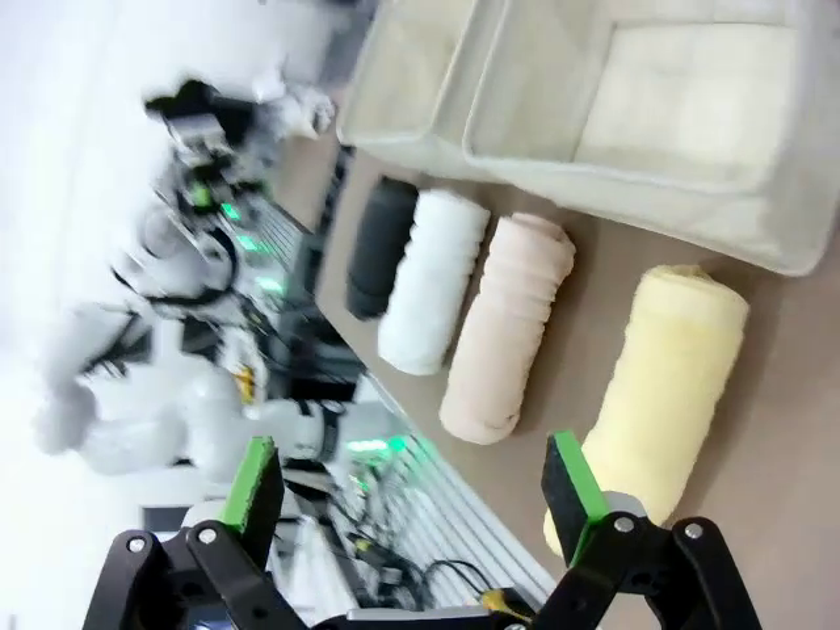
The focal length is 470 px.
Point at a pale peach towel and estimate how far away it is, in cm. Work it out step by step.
Pixel: (532, 252)
Opposite edges: (466, 440), (544, 220)
Span in the image = sqrt((544 - 466)^2 + (440 - 220)^2) = 233 px
Real span ≈ 21.2 cm
Distance = focal length * real span / span in the image = 470 * 21.2 / 233 = 42.8 cm
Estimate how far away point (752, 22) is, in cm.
25.6
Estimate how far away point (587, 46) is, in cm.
38.5
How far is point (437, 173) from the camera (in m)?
0.608
